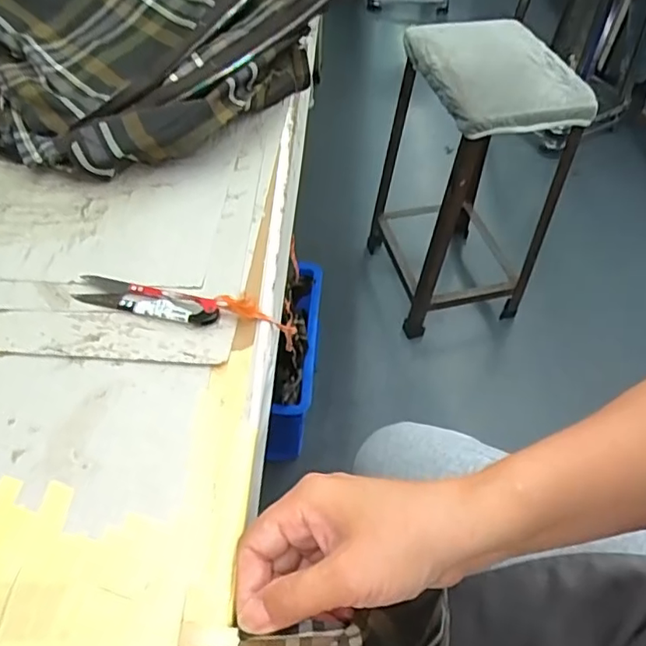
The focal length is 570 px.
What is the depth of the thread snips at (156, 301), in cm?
39.3
